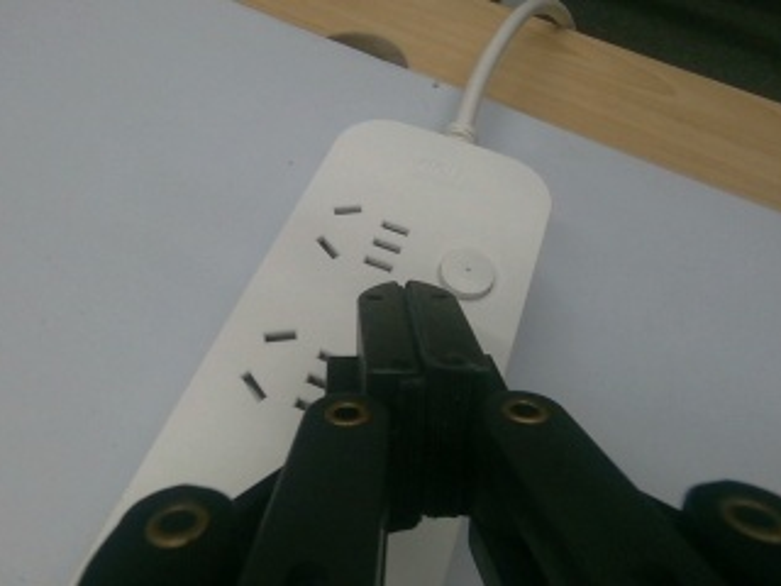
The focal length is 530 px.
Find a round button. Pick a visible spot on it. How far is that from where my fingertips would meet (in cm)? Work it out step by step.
Where the fingertips would meet: at (385, 323), depth ≈ 11.2 cm
Round button: at (464, 272), depth ≈ 13.4 cm
Ahead = object depth − fingertip depth = 13.4 − 11.2 = 2.2 cm
Right of the fingertips ≈ 2.2 cm
Down from the fingertips ≈ -1.2 cm
Total distance = √(ahead² + right² + down²) = √(2.2² + 2.2² + (-1.2)²) = 3.3 cm
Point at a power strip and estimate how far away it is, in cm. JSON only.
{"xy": [425, 208], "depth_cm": 14.4}
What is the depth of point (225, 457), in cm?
11.2
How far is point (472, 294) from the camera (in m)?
0.131
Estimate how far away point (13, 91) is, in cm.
20.3
